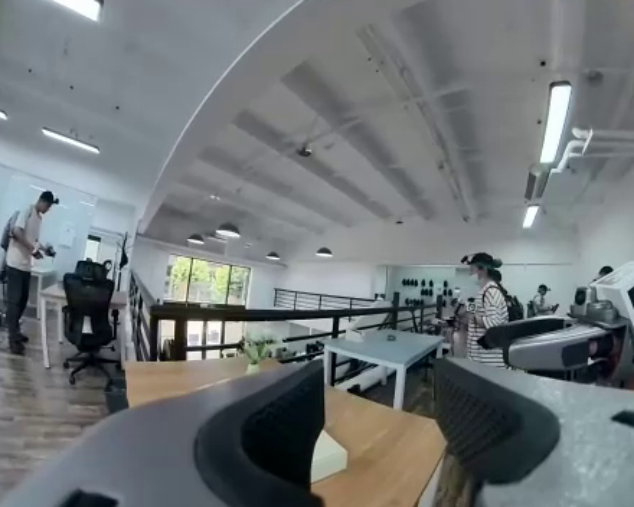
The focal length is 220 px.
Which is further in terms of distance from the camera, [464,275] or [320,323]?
[320,323]

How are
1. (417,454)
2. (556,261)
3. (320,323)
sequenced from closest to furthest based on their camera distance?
1. (417,454)
2. (556,261)
3. (320,323)

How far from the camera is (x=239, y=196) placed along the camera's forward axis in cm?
622.0

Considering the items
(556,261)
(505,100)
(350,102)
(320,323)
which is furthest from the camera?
(320,323)

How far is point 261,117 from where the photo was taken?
3.385 meters

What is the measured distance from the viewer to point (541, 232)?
373.0cm

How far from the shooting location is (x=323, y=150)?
4.034 meters

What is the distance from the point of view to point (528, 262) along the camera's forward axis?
12.774 ft

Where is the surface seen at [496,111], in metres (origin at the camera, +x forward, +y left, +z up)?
(1.789, -2.078, 1.823)

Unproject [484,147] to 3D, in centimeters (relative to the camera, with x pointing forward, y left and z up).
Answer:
(247.5, -246.7, 169.2)

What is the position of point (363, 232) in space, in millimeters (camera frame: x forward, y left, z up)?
(7187, -1552, 716)

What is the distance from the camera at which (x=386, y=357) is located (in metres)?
1.447

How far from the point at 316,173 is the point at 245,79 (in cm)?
379.0

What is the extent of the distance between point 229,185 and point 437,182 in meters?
5.151

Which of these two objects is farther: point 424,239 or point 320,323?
point 320,323

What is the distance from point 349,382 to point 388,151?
12.049ft

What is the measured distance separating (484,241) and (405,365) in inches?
213.14

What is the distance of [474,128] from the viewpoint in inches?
87.28

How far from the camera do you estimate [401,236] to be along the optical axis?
6427mm

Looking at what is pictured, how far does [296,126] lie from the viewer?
346.9cm

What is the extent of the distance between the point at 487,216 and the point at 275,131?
554.3cm

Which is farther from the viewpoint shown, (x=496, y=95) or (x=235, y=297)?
(x=235, y=297)

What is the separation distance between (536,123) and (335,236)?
6.567 m
